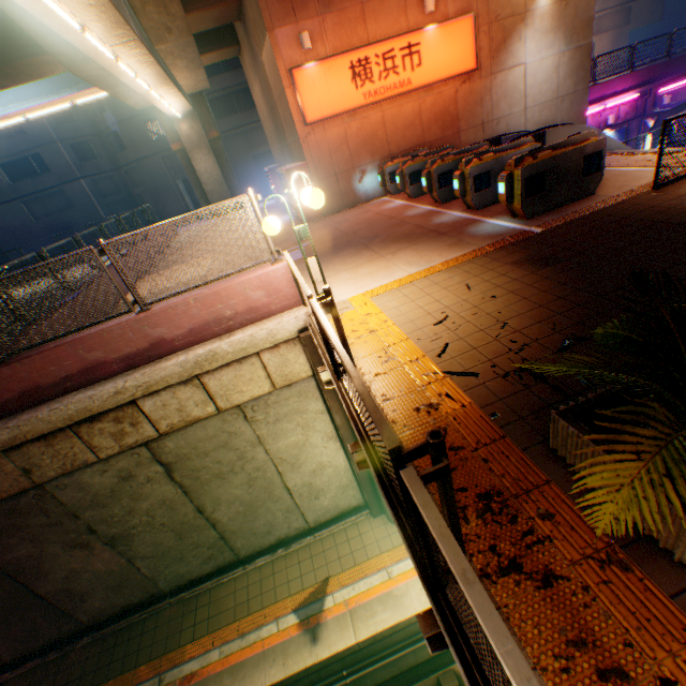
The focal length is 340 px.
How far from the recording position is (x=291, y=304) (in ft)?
21.5

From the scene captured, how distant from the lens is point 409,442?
127 inches

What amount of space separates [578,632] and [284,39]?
14.8 meters

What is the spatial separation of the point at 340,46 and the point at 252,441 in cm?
1279

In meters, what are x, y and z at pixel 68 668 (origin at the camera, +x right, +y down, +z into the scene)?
(-6.65, 7.87, 8.30)

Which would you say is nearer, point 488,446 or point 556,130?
point 488,446

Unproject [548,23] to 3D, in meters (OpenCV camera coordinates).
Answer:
(7.63, -11.89, 12.75)

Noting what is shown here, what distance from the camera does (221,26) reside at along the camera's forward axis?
14.5 metres

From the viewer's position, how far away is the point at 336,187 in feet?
43.7

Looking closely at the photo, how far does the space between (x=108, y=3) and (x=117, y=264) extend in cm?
635

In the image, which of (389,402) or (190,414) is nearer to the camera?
(389,402)

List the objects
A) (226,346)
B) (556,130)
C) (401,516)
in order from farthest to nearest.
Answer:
(556,130), (226,346), (401,516)

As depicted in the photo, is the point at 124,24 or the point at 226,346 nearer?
the point at 226,346

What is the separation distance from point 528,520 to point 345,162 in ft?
44.0

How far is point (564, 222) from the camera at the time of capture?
657cm

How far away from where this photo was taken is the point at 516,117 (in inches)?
549

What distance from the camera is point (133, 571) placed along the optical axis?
327 inches

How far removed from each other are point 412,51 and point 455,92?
2.23m

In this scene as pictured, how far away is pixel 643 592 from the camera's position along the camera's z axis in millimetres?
1919

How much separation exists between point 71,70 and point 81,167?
24387mm

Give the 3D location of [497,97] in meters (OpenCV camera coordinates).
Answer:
(6.06, -9.63, 13.42)

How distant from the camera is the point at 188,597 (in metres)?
8.91

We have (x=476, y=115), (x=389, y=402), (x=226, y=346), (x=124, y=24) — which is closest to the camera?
(x=389, y=402)
